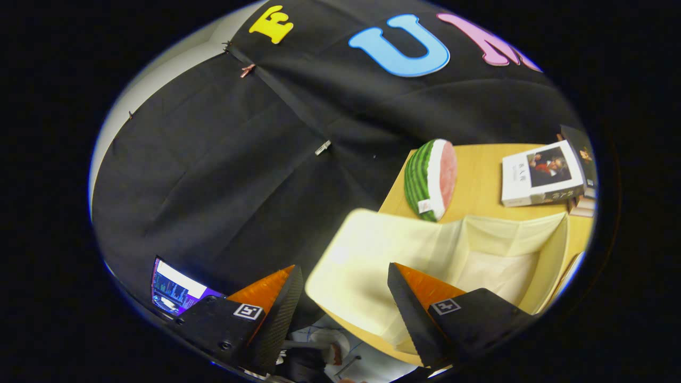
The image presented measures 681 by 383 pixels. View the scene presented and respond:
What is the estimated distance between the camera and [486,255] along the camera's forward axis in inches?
10.84

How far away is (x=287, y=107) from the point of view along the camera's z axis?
2.549ft

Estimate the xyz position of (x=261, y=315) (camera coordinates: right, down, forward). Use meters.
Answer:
(-0.043, 0.069, 0.062)

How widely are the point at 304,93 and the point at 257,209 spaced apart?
70.9cm

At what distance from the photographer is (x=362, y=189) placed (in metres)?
1.089

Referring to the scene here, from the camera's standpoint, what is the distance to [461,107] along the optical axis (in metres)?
0.453

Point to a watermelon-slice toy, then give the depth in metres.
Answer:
[430,178], 0.410 metres

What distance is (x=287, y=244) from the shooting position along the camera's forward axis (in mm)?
848

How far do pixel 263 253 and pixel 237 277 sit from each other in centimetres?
22.4

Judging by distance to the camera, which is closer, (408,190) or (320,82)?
(408,190)

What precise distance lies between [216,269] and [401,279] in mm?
909

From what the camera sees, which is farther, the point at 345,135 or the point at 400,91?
the point at 345,135

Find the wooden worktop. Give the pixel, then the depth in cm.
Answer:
(481, 186), 40.0 cm

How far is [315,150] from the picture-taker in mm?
904

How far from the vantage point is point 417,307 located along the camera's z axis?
7.3 centimetres

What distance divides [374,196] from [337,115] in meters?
0.628

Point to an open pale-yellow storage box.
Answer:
[372,255]

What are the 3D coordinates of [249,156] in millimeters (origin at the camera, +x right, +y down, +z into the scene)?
(-452, -228, 719)

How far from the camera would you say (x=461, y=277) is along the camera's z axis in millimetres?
293

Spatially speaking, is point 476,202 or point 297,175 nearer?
point 476,202
